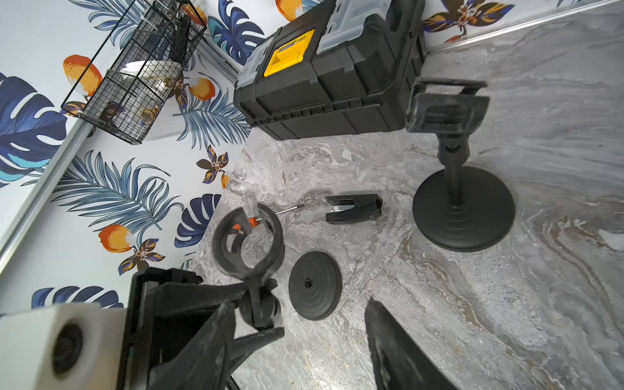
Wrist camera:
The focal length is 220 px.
<question>From this vantage point, how far off is the point at (333,61)?</question>
<answer>Approximately 33.8 centimetres</answer>
<question>is the point at (52,185) more distant from the lens than the point at (225,327)</question>
<answer>Yes</answer>
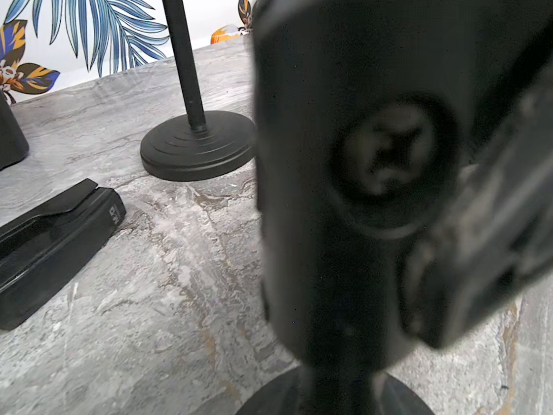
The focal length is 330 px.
<question>From this vantage point, how far off is the point at (30,374)?</question>
<answer>Approximately 19.8 centimetres</answer>
<question>is the point at (39,281) more distant from the lens than the point at (193,207)</question>
<answer>No</answer>
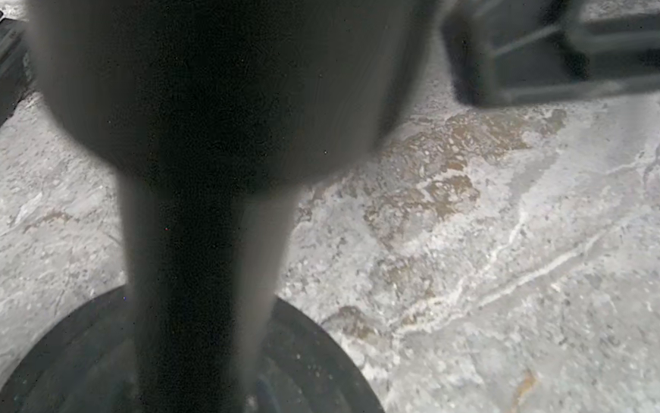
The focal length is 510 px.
<question>From this vantage point, how far off is the point at (524,202)?</question>
<answer>Approximately 22.4 centimetres</answer>
<question>is the point at (45,332) more distant from the lens than the point at (366,270)</question>
<answer>No</answer>
